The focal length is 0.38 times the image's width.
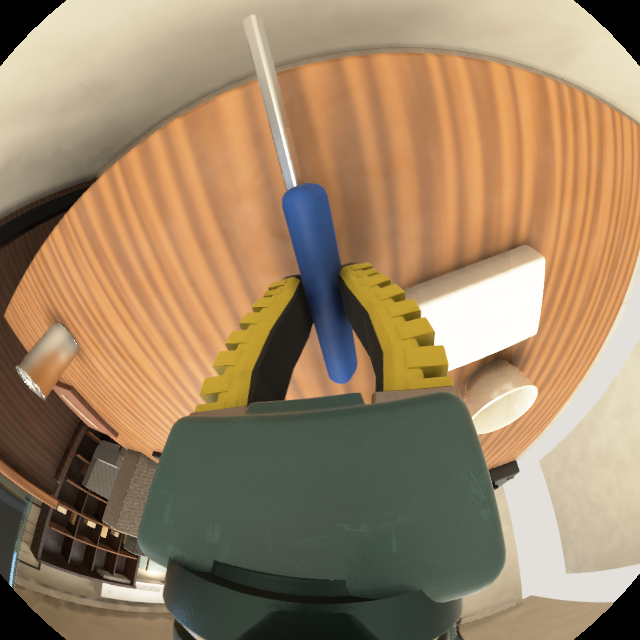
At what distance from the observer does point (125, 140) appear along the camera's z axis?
0.510m

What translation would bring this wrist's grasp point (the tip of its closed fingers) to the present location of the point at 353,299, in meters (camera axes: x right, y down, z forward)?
(0.011, 0.005, -0.034)

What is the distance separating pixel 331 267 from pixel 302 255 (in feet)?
0.052

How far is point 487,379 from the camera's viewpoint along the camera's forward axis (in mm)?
226

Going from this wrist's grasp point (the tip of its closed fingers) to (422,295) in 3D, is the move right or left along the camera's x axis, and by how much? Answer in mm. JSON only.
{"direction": "right", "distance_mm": 74}

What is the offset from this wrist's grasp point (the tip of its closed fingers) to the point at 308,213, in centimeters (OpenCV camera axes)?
(-0.8, -3.2, -4.0)

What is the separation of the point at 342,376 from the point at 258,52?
0.190 metres

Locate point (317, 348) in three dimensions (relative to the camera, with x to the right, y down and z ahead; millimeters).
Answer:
(-2, 28, 237)

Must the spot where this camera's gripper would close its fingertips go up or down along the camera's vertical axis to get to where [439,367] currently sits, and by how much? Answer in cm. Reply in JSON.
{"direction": "down", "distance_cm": 2.8}

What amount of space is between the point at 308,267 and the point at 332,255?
0.045 ft

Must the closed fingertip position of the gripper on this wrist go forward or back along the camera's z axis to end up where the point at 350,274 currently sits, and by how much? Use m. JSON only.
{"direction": "back", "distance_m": 0.020}

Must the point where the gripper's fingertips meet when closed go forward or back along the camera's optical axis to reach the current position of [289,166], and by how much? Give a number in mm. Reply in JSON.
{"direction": "back", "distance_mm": 45}

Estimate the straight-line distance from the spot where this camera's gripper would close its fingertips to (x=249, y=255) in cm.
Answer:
7.9

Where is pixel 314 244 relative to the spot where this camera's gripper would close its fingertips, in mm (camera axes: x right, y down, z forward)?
(-6, -20, -31)

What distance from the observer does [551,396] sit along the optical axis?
1.010 feet

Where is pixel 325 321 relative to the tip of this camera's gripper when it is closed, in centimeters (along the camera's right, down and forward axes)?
(0.0, 1.5, -0.6)

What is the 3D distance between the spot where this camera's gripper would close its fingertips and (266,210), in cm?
7.7

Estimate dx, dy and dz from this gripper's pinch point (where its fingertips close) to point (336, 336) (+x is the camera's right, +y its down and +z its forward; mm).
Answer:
(6, 24, 0)

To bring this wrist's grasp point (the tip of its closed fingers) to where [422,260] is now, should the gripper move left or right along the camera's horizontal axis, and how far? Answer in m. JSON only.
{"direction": "right", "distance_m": 0.077}

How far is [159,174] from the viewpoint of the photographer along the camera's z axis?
0.137 metres
